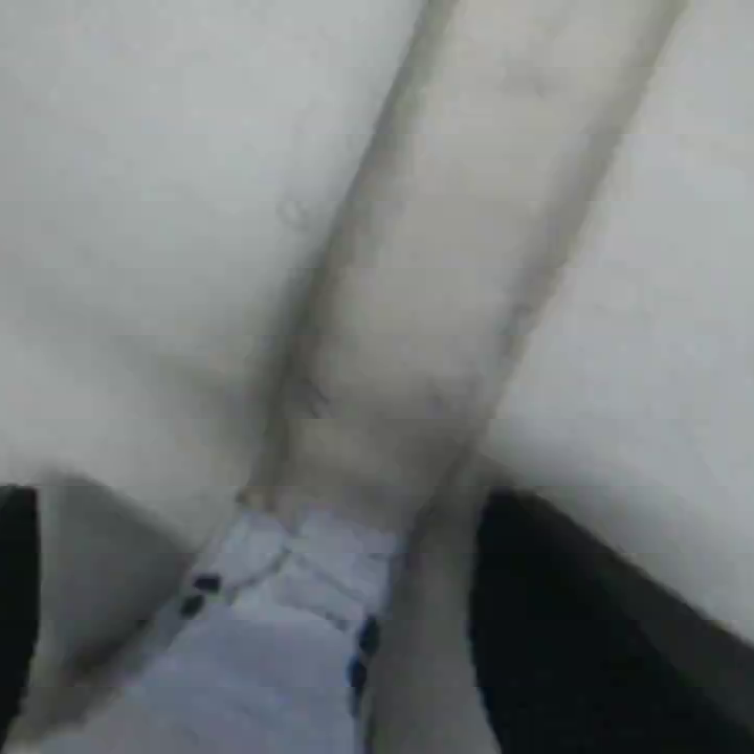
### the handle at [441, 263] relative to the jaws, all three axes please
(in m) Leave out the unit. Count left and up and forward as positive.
[-0.020, 0.040, -0.001]

